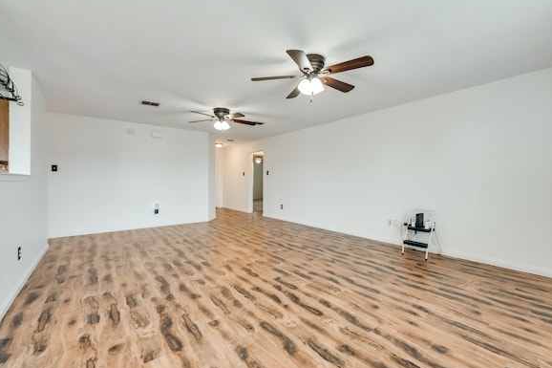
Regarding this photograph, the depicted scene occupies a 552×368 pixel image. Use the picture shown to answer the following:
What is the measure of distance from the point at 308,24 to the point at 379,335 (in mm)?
2644

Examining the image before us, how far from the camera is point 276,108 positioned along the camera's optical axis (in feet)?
15.7

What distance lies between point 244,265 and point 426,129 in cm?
373

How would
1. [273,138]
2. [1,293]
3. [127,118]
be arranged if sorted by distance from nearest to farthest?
[1,293] < [127,118] < [273,138]

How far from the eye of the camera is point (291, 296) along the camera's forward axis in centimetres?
267

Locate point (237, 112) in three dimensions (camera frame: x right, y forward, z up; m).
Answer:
(-0.77, 5.13, 1.45)

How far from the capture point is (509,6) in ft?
6.39

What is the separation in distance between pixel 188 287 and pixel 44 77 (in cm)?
340

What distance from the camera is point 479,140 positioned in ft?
12.1

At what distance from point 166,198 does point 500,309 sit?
21.7 ft

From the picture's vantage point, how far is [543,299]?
102 inches

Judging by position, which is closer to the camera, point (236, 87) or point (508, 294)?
point (508, 294)

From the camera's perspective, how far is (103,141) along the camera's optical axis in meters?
5.81

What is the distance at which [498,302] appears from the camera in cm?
254

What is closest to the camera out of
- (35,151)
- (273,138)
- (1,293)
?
(1,293)

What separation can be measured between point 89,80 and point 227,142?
19.1 feet

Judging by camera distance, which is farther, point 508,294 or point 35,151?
point 35,151

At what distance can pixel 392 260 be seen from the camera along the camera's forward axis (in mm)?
3872

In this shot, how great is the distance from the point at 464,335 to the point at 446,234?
8.06ft

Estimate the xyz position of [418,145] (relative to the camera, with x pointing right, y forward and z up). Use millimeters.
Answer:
(2530, 4426, 679)

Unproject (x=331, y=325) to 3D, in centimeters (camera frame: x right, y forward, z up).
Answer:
(47, 215, -119)

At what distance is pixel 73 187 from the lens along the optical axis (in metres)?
5.50

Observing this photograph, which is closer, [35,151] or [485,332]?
[485,332]
